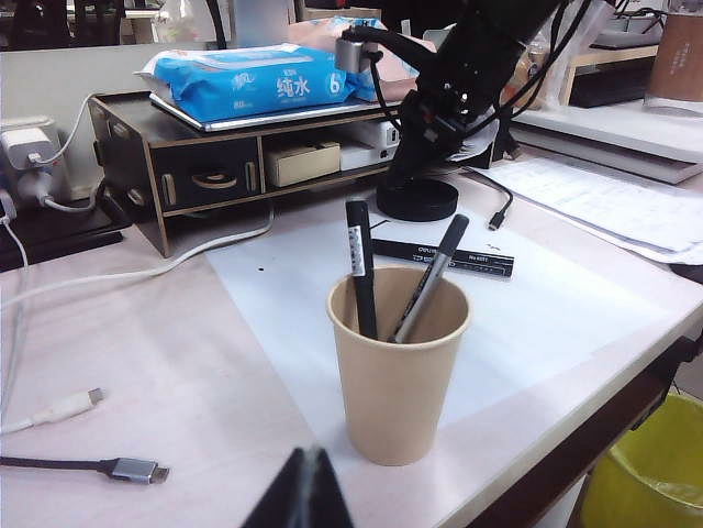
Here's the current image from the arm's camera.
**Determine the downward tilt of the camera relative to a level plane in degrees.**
30 deg

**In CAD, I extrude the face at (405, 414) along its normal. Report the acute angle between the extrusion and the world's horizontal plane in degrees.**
8 deg

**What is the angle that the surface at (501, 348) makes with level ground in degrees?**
1 deg

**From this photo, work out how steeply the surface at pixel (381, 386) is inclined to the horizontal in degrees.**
83 deg

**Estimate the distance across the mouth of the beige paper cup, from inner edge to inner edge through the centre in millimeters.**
68 millimeters

